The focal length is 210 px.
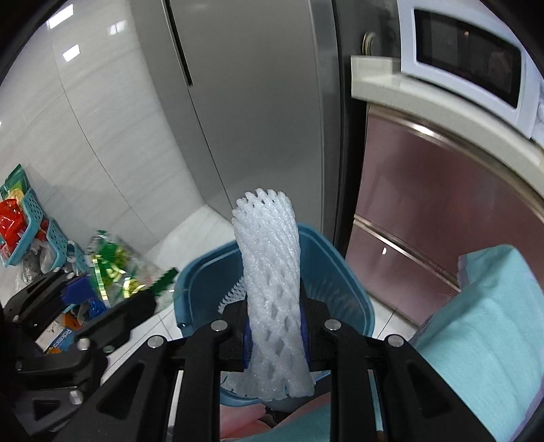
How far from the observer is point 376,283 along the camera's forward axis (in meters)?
0.698

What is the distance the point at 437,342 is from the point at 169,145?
4.238 ft

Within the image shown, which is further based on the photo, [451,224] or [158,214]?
[158,214]

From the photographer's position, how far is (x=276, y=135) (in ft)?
1.469

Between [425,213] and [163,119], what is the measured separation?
3.973ft

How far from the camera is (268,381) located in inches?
2.60

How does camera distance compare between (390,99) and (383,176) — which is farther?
(383,176)

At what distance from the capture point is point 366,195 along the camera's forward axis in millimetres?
495

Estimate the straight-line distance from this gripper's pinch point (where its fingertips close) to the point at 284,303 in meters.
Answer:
0.044

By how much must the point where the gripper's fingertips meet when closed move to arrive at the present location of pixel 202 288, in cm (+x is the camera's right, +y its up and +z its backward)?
(-9.9, -3.7, -13.8)

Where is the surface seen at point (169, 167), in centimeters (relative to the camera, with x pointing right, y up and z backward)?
(-61.6, 39.9, -107.3)

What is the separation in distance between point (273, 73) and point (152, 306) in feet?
1.394

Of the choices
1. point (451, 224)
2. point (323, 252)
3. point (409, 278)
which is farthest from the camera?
point (409, 278)

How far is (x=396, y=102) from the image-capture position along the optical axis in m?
0.268

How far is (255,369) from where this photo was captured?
69mm

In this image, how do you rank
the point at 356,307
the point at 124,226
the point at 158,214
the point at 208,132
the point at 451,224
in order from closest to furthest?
the point at 356,307
the point at 451,224
the point at 208,132
the point at 124,226
the point at 158,214

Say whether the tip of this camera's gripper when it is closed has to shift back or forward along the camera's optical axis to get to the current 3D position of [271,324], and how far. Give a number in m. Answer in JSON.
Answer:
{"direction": "back", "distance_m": 0.049}

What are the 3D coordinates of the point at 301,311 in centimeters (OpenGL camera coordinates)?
(1.2, -3.3, -8.6)

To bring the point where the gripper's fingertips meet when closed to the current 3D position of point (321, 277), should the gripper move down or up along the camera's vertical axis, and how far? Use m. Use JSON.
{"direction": "down", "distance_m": 0.026}

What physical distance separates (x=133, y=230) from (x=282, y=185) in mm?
1044

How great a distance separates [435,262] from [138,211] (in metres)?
1.411

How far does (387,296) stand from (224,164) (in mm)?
804

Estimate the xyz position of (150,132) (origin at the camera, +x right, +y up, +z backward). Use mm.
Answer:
(-660, 549, -876)

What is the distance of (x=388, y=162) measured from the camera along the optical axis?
0.378 metres

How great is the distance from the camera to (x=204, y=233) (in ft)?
4.051

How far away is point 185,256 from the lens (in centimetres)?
115.0

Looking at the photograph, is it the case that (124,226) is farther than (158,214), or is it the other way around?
(158,214)
